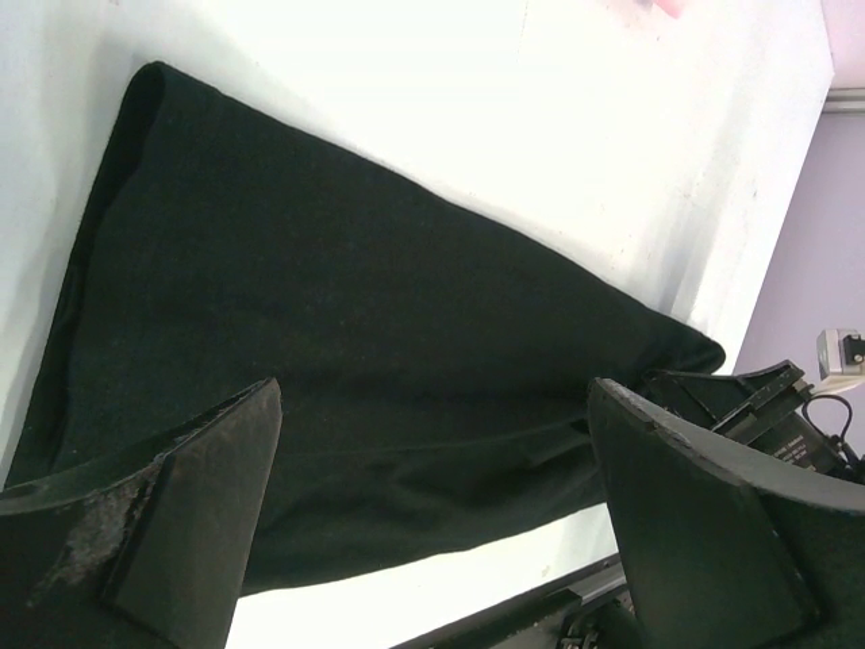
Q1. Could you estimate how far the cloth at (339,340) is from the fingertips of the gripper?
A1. The cloth at (339,340) is 4.3 inches away.

